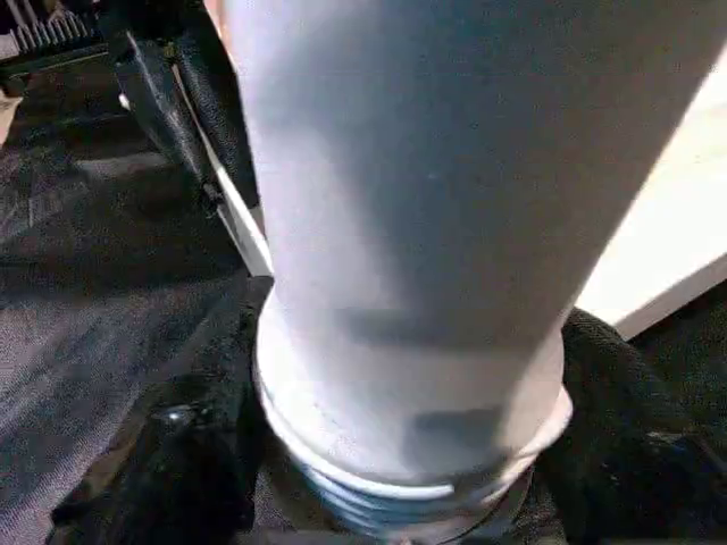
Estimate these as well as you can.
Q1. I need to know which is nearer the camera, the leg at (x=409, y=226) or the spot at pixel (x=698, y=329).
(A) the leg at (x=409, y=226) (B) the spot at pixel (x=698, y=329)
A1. A

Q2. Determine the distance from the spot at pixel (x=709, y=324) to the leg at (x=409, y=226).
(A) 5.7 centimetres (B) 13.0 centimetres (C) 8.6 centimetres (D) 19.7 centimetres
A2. D

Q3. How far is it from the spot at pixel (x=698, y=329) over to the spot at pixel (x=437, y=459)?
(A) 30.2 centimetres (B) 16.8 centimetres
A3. B

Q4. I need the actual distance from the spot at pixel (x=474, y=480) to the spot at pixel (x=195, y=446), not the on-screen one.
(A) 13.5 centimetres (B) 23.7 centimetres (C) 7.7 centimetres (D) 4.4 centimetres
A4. D

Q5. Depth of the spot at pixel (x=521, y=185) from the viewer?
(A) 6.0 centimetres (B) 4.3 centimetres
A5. B

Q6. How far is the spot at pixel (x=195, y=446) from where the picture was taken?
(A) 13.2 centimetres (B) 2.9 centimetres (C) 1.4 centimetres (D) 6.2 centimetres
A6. D

